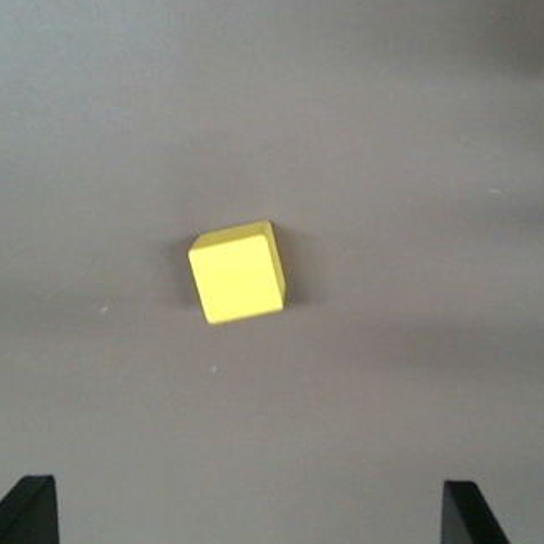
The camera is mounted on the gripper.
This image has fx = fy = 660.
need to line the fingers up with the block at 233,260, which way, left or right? left
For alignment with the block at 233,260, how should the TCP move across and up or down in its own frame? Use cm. 2.8 cm left / 3.0 cm up
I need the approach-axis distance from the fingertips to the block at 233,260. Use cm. 25.0 cm
